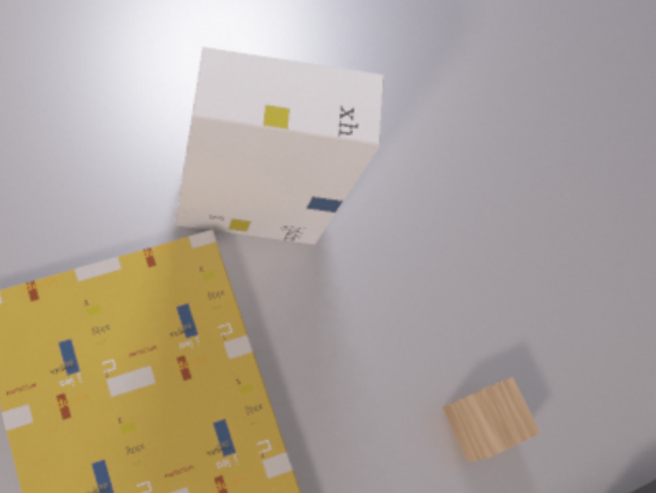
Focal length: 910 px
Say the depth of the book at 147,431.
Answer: 508 mm
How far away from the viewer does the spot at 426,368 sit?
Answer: 574 mm
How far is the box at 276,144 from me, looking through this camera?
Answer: 438 mm
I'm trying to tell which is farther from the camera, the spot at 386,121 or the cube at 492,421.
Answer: the spot at 386,121
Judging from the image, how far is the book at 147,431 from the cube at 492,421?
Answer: 197 mm
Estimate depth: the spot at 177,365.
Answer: 522 mm
